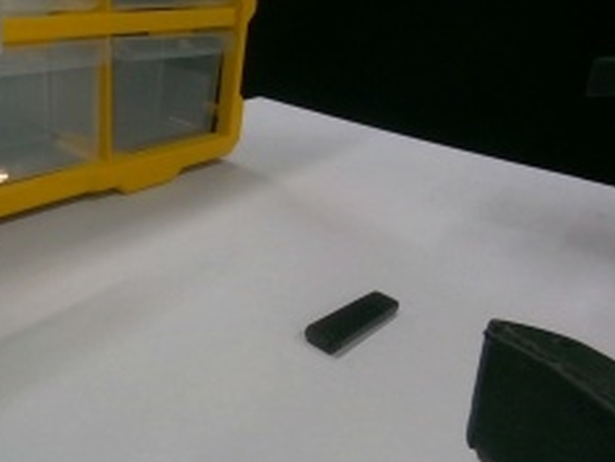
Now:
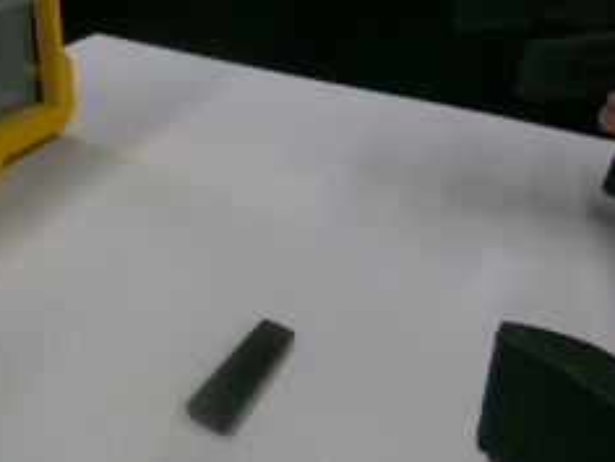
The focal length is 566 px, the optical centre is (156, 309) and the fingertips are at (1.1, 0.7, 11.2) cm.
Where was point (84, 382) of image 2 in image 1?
[226, 308]
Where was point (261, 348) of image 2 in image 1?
[371, 306]
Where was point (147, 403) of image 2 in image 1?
[271, 329]
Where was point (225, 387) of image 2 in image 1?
[338, 323]
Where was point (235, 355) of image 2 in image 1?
[348, 306]
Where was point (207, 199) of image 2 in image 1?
[339, 215]
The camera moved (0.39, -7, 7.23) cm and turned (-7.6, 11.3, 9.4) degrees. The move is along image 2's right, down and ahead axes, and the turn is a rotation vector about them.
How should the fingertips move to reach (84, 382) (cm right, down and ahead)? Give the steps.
Same point in image 1: (226, 308)
Lens distortion: small
With the camera's turn undone = (226, 308) rotated by (7.6, -11.3, -9.4) degrees = (107, 230)
Disparity in y = 230 - 382 = -152 px
Pixels from centre = 230 - 309 = -79 px
Depth = (focal length × move down - pixels from centre × move ahead) / disparity = (566 × (-7) - (-79) × 7.23) / (-152) = (-3962 - (-571.17)) / (-152) = -3390.83 / (-152) = 22.3 cm
Right of the camera = (x - centre x) × depth / focal length = (84 - 156) × 22.3 / 566 = -2.8 cm
Down from the camera = (y - centre y) × depth / focal length = (382 - 309) × 22.3 / 566 = 2.9 cm
Offset = (right, down, depth) - fingertips = (-2.8, 2.9, 22.3) - (1.1, 0.7, 11.2) = (-3.9, 2.2, 11.1) cm
Is that point where the fingertips would close? no
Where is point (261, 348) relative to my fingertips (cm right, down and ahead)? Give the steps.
Same point in image 1: (371, 306)
Lens distortion: small
With the camera's turn undone = (371, 306) rotated by (7.6, -11.3, -9.4) degrees = (244, 208)
Disparity in y = 208 - 348 = -140 px
Pixels from centre = 208 - 309 = -101 px
Depth = (focal length × move down - pixels from centre × move ahead) / disparity = (566 × (-7) - (-101) × 7.23) / (-140) = (-3962 - (-730.23)) / (-140) = -3231.77 / (-140) = 23.1 cm
Right of the camera = (x - centre x) × depth / focal length = (261 - 156) × 23.1 / 566 = 4.3 cm
Down from the camera = (y - centre y) × depth / focal length = (348 - 309) × 23.1 / 566 = 1.6 cm
Offset = (right, down, depth) - fingertips = (4.3, 1.6, 23.1) - (1.1, 0.7, 11.2) = (3.2, 0.9, 11.9) cm
Is that point where the fingertips would close? no
